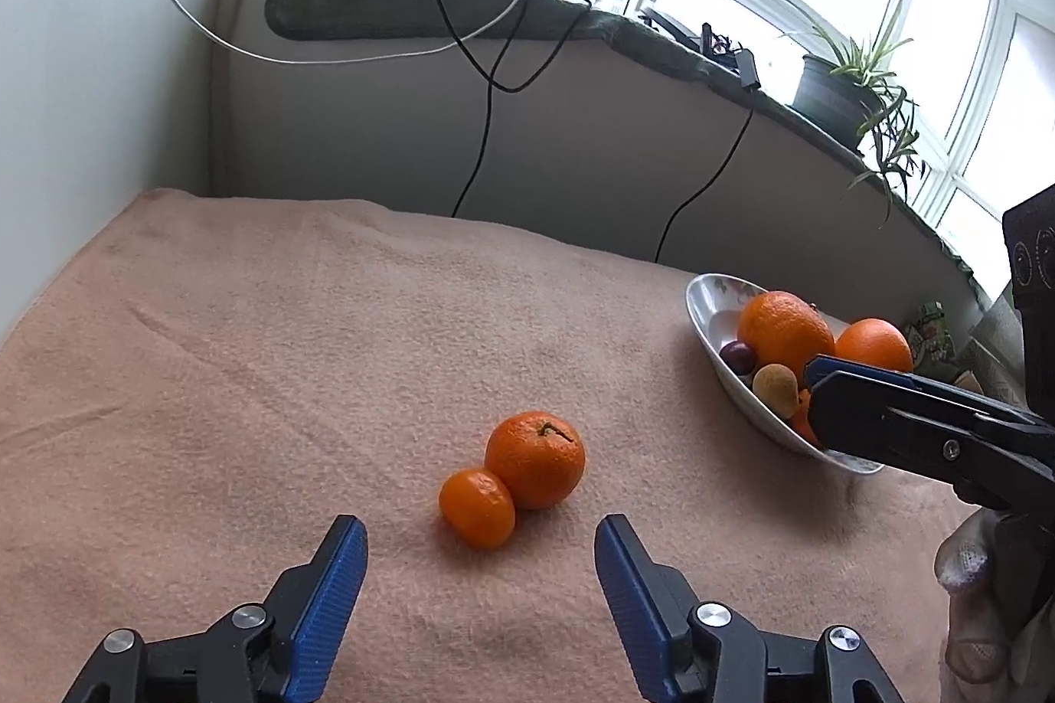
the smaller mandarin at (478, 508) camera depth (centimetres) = 15.3
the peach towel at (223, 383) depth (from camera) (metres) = 0.177
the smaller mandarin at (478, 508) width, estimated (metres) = 0.029
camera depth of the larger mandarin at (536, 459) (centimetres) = 16.2
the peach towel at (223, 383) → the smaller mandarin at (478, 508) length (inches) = 4.6
